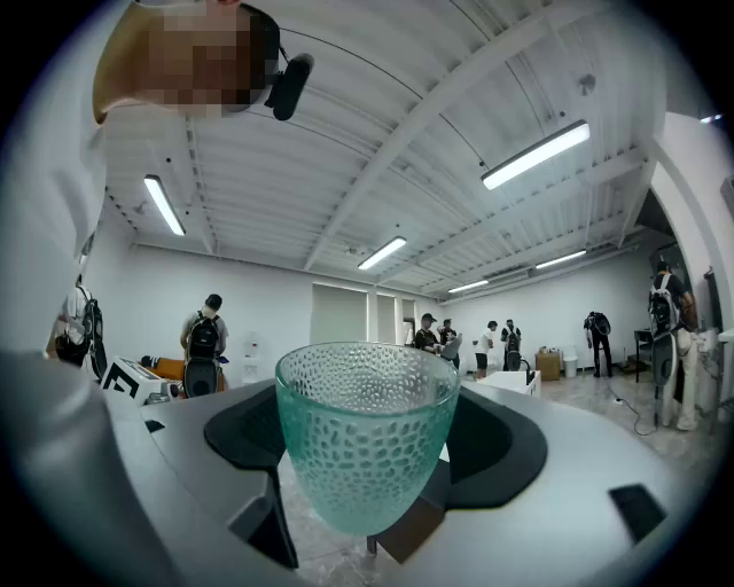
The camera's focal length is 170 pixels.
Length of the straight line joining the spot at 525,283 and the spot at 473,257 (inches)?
~66.3 in.
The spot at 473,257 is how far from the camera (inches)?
~134.9 in.
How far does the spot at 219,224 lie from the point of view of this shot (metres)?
~2.168 m.
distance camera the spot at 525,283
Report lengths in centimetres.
~340.7 cm.
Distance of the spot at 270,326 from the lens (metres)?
~3.162 m.
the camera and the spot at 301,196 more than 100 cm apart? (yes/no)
Yes.
